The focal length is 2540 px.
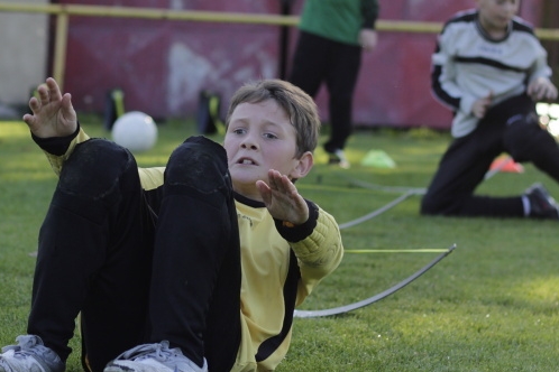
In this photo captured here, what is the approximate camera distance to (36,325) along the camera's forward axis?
6.05 meters

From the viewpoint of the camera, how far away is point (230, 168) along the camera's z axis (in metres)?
6.66

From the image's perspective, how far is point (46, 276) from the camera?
19.4 ft

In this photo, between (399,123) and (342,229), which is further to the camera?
(399,123)

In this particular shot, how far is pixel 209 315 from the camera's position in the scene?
245 inches

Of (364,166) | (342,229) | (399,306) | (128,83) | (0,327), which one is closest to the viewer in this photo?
(0,327)

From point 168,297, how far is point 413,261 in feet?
16.7

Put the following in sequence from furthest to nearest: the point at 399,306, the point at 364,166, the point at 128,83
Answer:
the point at 128,83
the point at 364,166
the point at 399,306

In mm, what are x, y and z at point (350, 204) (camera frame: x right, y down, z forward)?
(412, 107, 14705)

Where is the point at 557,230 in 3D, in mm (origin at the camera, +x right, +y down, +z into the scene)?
(1475, 235, 13537)

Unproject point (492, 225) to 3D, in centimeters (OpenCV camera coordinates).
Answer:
(114, 21, 1368)

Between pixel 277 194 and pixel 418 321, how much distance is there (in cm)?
266

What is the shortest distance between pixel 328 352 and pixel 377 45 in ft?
72.0

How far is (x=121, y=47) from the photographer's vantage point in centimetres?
2857

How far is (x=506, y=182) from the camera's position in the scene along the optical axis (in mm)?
18376

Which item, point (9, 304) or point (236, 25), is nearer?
point (9, 304)

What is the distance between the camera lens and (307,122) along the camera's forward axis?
6.68m

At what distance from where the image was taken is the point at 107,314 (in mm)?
6221

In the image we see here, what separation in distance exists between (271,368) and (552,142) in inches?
293

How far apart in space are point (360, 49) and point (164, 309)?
1368 cm

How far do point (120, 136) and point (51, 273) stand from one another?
1341 cm

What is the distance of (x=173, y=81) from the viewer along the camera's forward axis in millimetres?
28661

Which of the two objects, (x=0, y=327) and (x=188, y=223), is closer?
(x=188, y=223)
